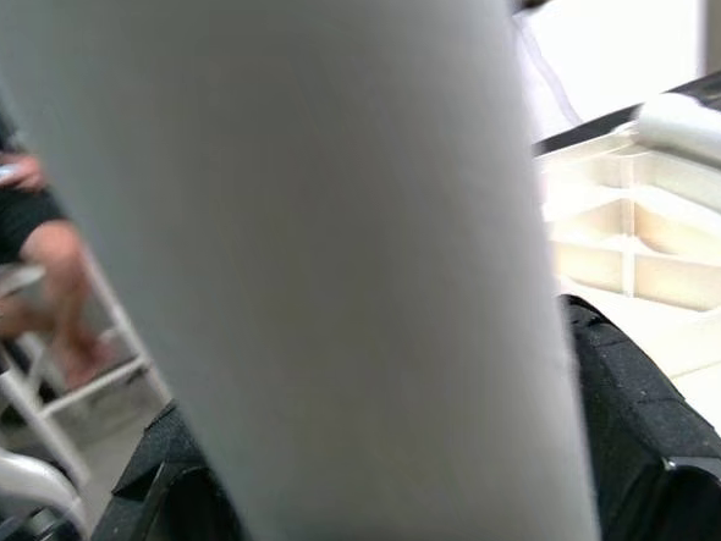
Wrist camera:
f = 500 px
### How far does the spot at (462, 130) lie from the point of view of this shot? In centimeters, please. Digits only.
4.5

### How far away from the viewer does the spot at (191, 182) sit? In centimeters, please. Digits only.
4.4

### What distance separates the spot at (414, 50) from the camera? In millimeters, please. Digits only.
42

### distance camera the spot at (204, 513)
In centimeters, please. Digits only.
6.4

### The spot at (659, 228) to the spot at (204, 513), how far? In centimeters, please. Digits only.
33.3

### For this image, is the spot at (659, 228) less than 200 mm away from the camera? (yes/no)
No

